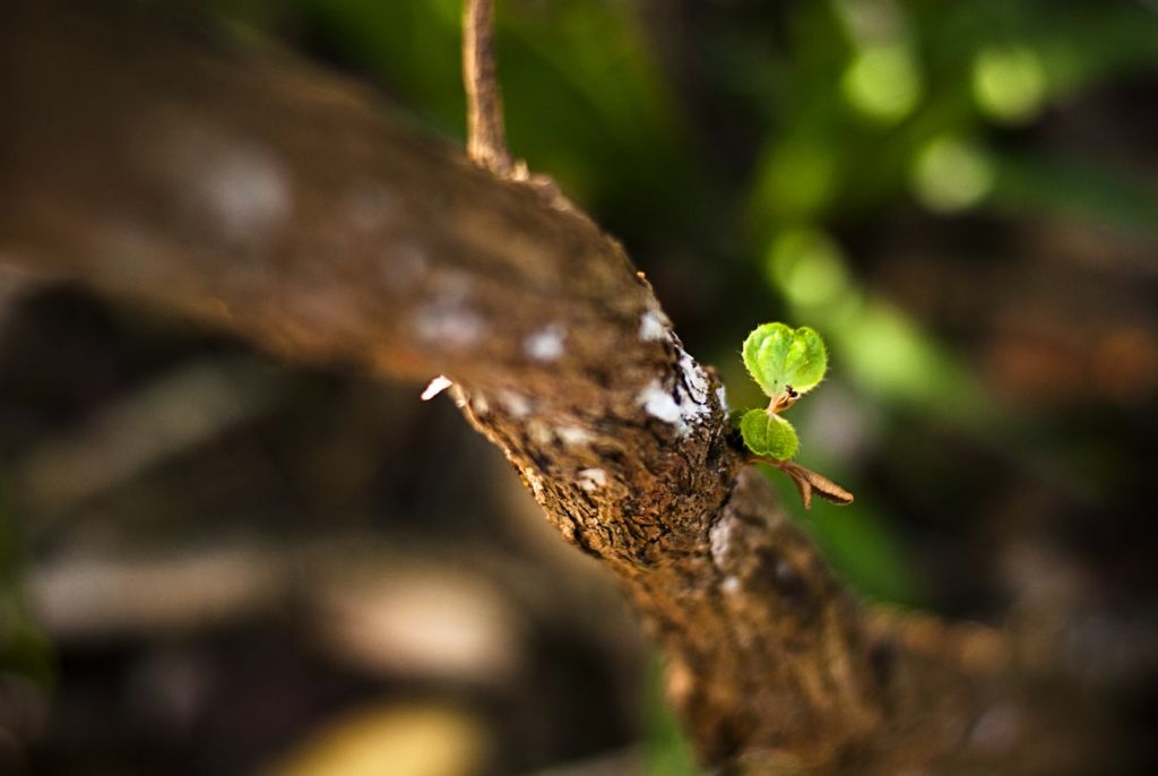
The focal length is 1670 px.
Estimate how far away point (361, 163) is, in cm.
18.2
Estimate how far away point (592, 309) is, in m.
0.203
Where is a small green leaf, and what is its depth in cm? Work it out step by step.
Pixel: (785, 358)
Edge pixels: (743, 350), (827, 367)
Size in pixels = sqrt((827 - 743)^2 + (367 - 350)^2) = 86 px
Physical size ≈ 1.1 cm
Distance = focal length * physical size / size in pixels = 1670 * 1.1 / 86 = 21.4 cm
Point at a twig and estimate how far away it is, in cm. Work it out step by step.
Pixel: (809, 482)
Edge pixels: (754, 455), (850, 502)
Size in pixels = sqrt((850 - 754)^2 + (502 - 455)^2) = 107 px
Physical size ≈ 1.5 cm
Distance = focal length * physical size / size in pixels = 1670 * 1.5 / 107 = 23.4 cm
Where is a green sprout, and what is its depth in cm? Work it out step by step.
Pixel: (783, 388)
Edge pixels: (774, 324), (806, 506)
Size in pixels = sqrt((806 - 774)^2 + (506 - 324)^2) = 185 px
Physical size ≈ 2.5 cm
Distance = focal length * physical size / size in pixels = 1670 * 2.5 / 185 = 22.6 cm
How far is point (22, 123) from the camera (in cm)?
16.3
